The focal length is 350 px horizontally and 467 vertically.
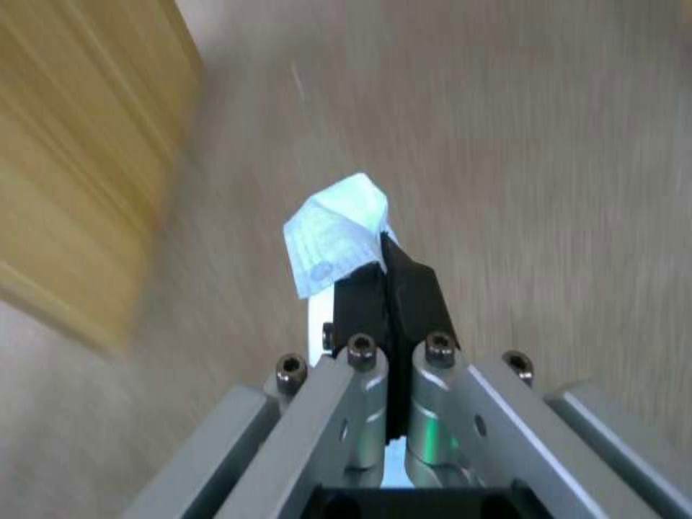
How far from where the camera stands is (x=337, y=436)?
7.7cm

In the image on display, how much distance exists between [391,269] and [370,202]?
2.9 cm

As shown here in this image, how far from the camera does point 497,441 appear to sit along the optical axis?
0.239 feet

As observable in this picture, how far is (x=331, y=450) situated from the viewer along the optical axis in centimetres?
7.4

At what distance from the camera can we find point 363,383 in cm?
9.0

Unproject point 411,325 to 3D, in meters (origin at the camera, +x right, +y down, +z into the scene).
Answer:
(0.020, 0.015, 0.105)

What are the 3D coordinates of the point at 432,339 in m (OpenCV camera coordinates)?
(0.024, 0.016, 0.096)

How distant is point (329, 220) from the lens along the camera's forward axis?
14.3 centimetres

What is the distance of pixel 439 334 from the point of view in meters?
0.10

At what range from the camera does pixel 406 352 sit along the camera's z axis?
0.10 metres

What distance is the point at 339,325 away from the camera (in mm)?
108

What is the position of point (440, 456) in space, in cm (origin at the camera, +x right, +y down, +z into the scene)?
(2.6, 4.1, 9.7)

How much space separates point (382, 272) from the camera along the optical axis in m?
0.13
